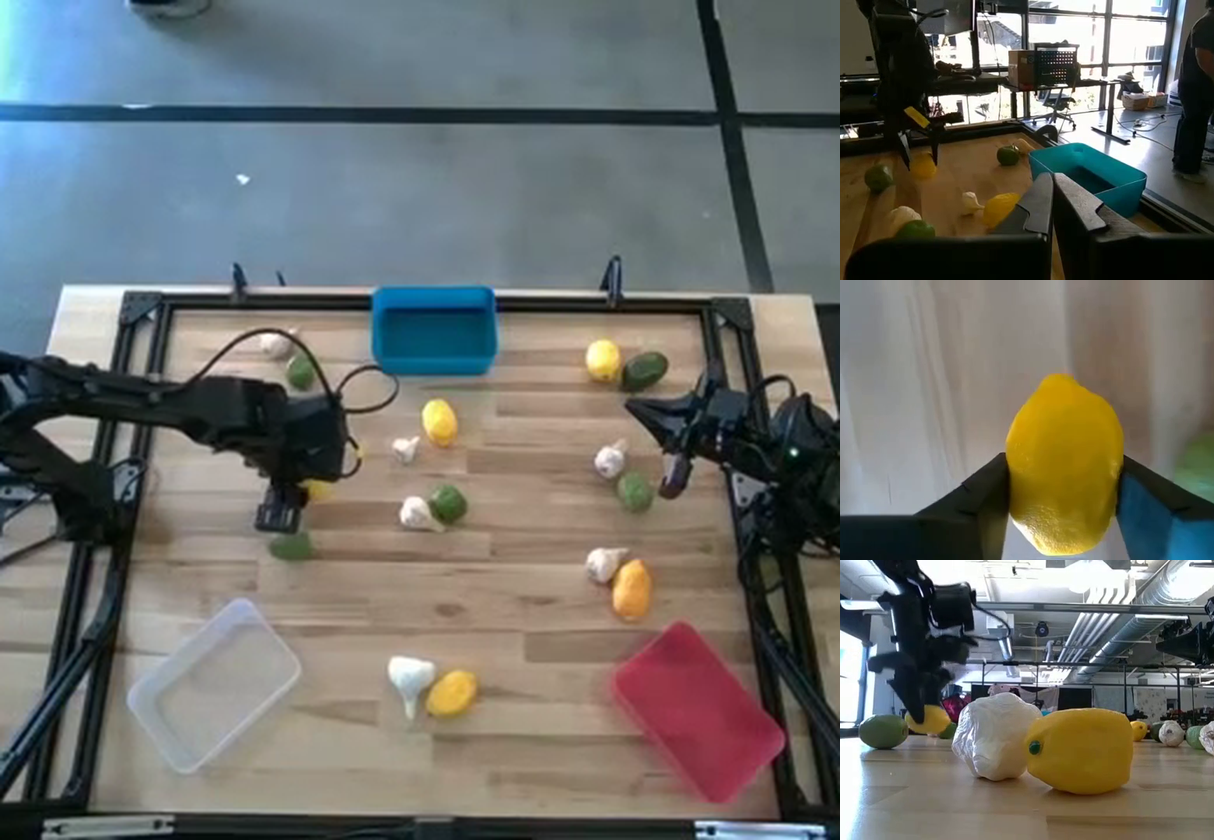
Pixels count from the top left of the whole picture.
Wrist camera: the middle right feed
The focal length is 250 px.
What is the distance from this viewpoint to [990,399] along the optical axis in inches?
5.77

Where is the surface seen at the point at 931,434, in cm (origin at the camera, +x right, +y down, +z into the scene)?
(-5.7, 0.9, 15.4)

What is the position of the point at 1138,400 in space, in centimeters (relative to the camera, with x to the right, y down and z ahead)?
(6.1, -1.1, 13.7)

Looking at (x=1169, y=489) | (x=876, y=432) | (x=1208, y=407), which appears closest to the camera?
(x=1169, y=489)

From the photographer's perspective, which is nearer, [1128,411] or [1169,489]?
[1169,489]

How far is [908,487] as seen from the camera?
0.527ft

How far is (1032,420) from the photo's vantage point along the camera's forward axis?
0.09 m

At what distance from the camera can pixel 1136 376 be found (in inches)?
5.33

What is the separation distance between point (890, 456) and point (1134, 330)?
6.34 inches

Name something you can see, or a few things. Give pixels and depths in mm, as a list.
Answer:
- lemon [1064, 463]: 84 mm

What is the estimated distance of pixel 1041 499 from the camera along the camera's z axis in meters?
0.09

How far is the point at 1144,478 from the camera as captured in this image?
7.7 cm

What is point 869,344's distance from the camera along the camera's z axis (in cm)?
15.0

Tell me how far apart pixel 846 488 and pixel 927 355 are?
0.337ft

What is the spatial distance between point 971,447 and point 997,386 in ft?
0.13

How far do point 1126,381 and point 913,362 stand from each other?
12.1 cm

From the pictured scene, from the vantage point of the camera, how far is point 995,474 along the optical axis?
0.266ft

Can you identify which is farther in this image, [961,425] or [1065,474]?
[961,425]
